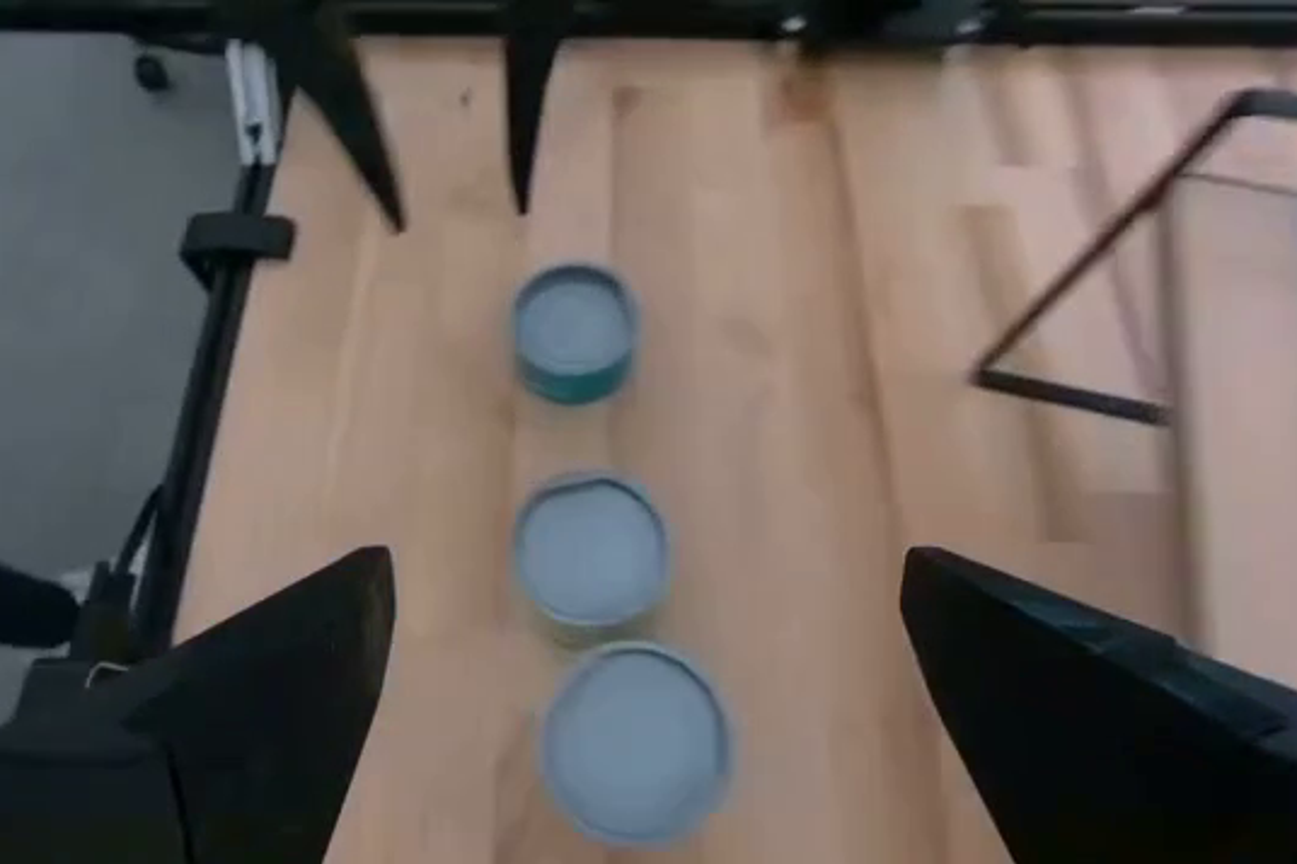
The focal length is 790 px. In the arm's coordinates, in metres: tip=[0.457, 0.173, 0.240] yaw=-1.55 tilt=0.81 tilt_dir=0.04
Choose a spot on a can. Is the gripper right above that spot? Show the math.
Can: pixel (635, 739)
Where the gripper would land: (628, 718)
Error right in the picture ~ 0.002 m
Error up in the picture ~ -0.006 m
Picture right, in the arm's axes = (cos(yaw), sin(yaw)) = (cos(-1.55), sin(-1.55)) = (0.021, -1.000)
Picture up, in the arm's axes = (-sin(yaw), cos(yaw)) = (1.000, 0.021)
Move = error right * picture right + error up * picture up = 0.002 * (0.021, -1.000) + (-0.006) * (1.000, 0.021) = (-0.006, -0.002) m
New position = tip + move = (0.457, 0.173) + (-0.006, -0.002) = (0.451, 0.171) m
Length of the move = sqrt((-0.006)**2 + (-0.002)**2) = 0.006 m
Lined up (within 0.02 m)? 0.006 < 0.02, so yes
